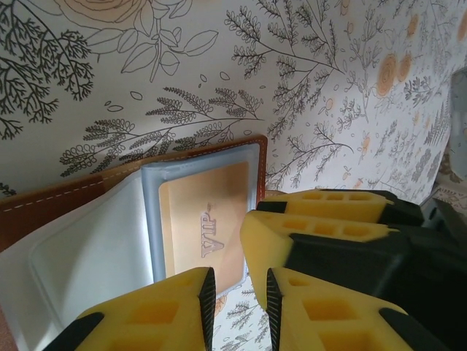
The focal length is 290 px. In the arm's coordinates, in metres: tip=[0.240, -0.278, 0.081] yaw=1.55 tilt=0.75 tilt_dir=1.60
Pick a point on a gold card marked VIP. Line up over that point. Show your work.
Gold card marked VIP: at (205, 220)
Where the gripper would land: (157, 214)
Offset right in the picture: about 0.027 m
Offset up in the picture: about -0.015 m
Picture right, in the arm's axes = (cos(yaw), sin(yaw)) = (cos(1.55), sin(1.55)) = (0.021, 1.000)
Picture up, in the arm's axes = (-sin(yaw), cos(yaw)) = (-1.000, 0.021)
Move = offset right * picture right + offset up * picture up = 0.027 * (0.021, 1.000) + (-0.015) * (-1.000, 0.021) = (0.016, 0.027) m
New position = tip + move = (0.240, -0.278) + (0.016, 0.027) = (0.256, -0.251) m
Distance to move = sqrt(0.016^2 + 0.027^2) = 0.031 m
Lined up before moving (within 0.02 m)? 0.031 >= 0.02, so no
